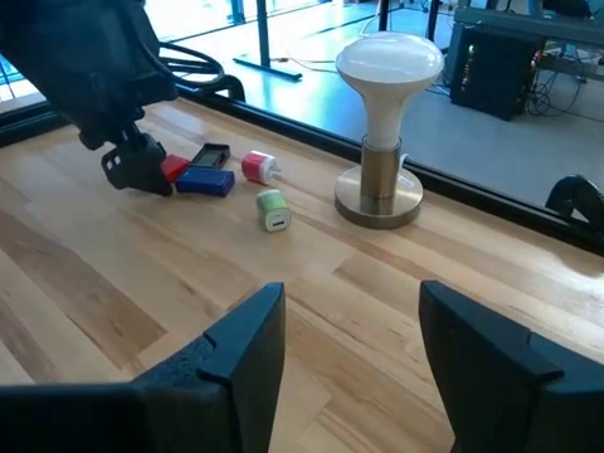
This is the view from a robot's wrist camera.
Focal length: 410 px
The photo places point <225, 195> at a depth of 48 cm.
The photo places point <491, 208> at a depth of 44 cm.
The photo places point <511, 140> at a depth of 239 cm.
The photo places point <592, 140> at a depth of 237 cm.
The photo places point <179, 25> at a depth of 365 cm.
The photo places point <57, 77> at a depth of 36 cm.
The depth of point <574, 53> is 254 cm.
